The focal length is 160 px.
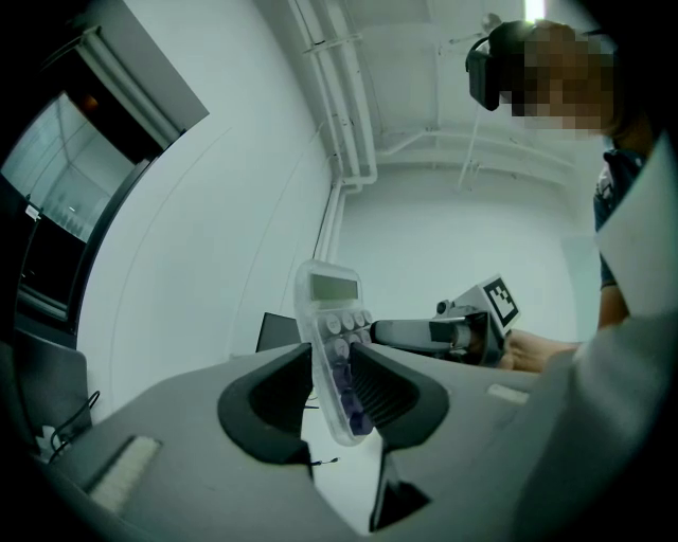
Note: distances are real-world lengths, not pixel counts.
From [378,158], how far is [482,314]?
2313mm

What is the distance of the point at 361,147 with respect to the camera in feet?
5.257

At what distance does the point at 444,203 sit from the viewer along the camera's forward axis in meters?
1.648

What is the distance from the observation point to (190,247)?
1.343 feet

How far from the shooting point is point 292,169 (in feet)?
3.032

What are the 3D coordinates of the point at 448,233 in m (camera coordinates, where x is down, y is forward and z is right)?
(-0.394, 1.494, 1.199)

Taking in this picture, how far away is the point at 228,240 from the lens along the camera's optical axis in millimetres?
557

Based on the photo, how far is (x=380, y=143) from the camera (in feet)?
5.826

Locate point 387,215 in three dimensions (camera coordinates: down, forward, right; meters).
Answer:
(-0.638, 1.763, 0.584)

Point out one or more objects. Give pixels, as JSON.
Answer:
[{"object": "calculator", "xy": [340, 356]}]

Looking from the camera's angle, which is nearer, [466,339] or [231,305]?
[466,339]

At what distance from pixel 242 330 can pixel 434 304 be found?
4.747 feet

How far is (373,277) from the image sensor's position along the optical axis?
4.923 feet

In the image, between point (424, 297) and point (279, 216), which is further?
point (424, 297)

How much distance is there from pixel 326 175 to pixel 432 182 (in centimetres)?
145.7

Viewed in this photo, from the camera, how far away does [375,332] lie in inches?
6.14

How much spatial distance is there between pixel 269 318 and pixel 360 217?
163.5cm
